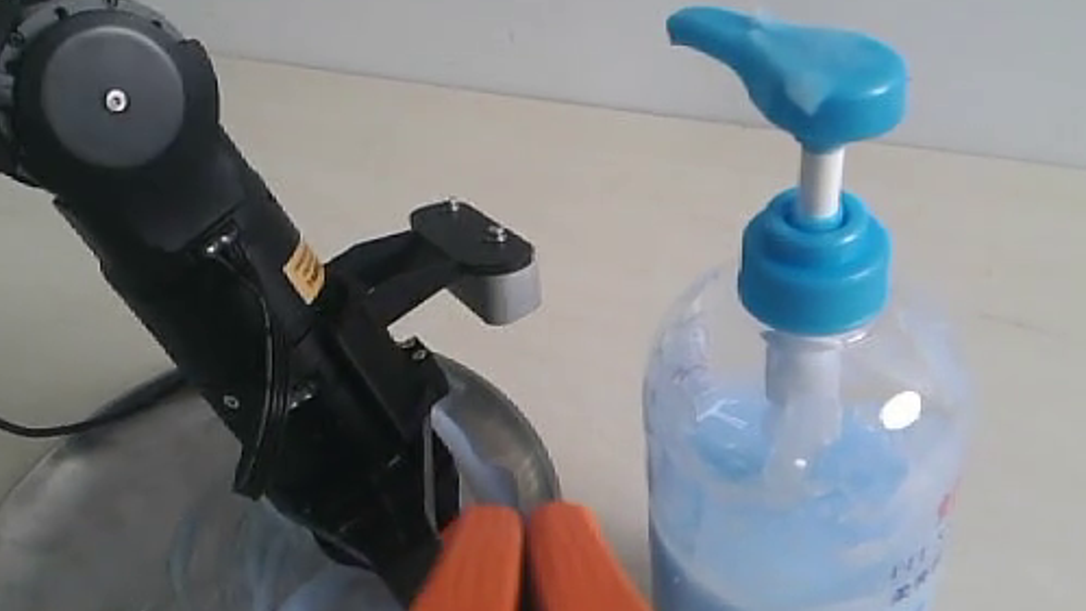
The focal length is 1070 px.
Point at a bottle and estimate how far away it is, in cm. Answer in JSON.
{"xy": [806, 385], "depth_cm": 26.4}
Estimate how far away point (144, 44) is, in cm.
30.2
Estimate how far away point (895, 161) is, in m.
0.636
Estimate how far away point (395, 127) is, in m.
0.722
